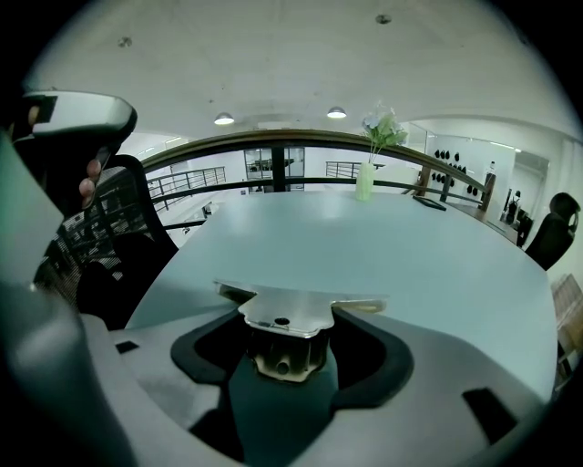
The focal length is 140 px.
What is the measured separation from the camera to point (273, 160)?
0.587m

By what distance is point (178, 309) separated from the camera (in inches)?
4.25

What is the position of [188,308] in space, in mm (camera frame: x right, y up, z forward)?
(-106, -72, 111)

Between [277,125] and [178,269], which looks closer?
[178,269]

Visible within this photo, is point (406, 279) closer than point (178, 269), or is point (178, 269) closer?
point (406, 279)

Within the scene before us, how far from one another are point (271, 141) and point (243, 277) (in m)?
0.599

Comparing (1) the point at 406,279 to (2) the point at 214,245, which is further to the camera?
(2) the point at 214,245

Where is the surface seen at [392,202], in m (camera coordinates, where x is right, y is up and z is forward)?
(0.383, 0.137, 0.452)

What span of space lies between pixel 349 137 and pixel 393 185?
417 millimetres

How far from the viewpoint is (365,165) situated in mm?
367

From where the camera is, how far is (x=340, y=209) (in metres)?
0.354

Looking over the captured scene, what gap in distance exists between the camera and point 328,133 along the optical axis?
0.525 metres

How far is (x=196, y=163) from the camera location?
4.071 metres

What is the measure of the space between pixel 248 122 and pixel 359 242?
6.325m

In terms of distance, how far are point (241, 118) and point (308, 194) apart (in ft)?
19.271

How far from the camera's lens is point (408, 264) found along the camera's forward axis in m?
0.160

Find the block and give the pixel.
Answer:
[284, 343]

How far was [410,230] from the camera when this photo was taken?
251mm
